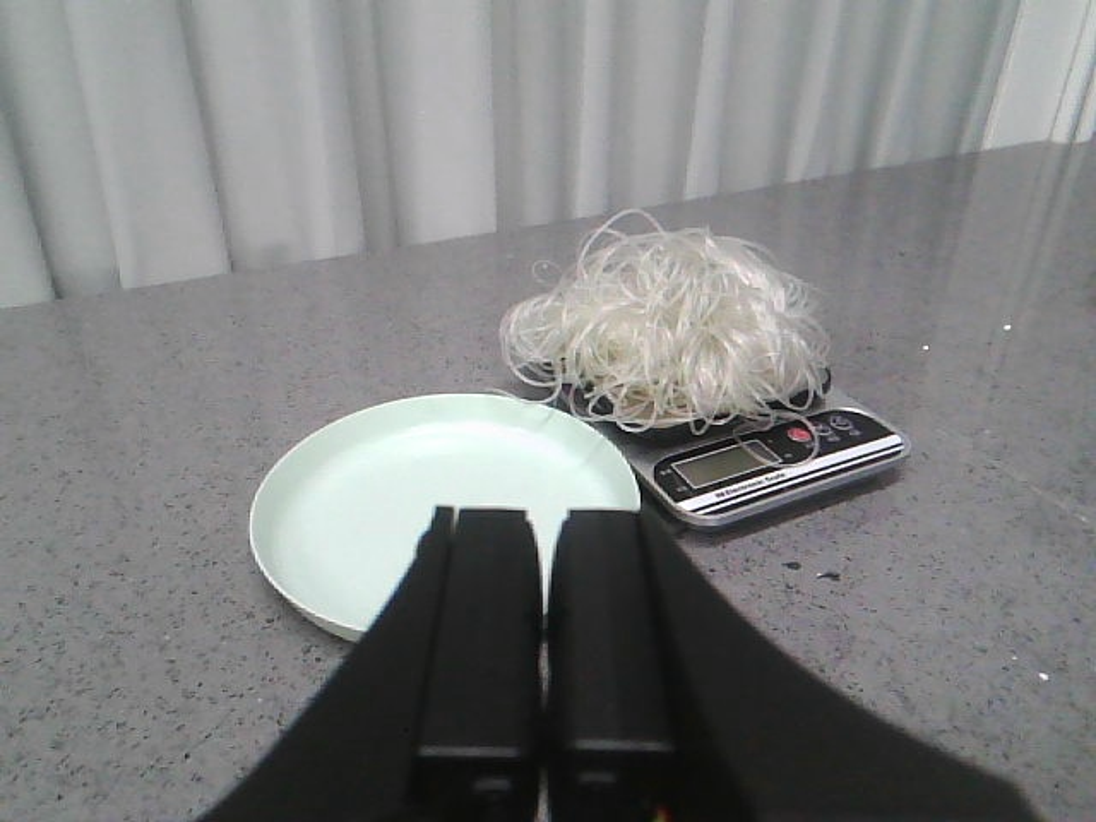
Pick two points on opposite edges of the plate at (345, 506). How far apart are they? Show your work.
Actual size ≈ 18.3 cm
Opposite edges: (253, 546), (627, 465)
Size in pixels = sqrt((627 - 253)^2 + (546 - 465)^2) = 383 px
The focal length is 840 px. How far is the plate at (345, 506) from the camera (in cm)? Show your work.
Depth = focal length * actual size / size in pixels = 840 * 18.3 / 383 = 40.1 cm
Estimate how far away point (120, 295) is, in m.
0.665
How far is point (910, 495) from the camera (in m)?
0.442
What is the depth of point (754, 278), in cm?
44.1
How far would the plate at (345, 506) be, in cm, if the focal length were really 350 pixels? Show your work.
Depth = focal length * actual size / size in pixels = 350 * 18.3 / 383 = 16.7 cm
